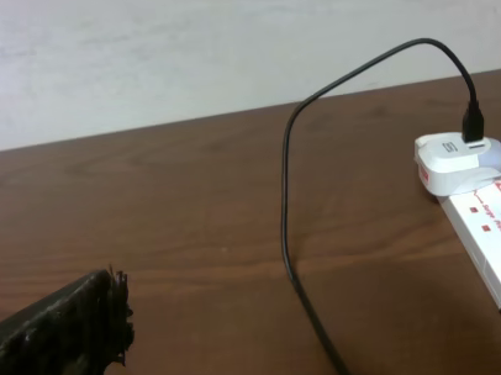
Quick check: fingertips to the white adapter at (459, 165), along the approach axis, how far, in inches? Approx. 9.3 in
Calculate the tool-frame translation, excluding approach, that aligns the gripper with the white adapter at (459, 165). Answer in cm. Right 12.6 cm, then down 7.7 cm
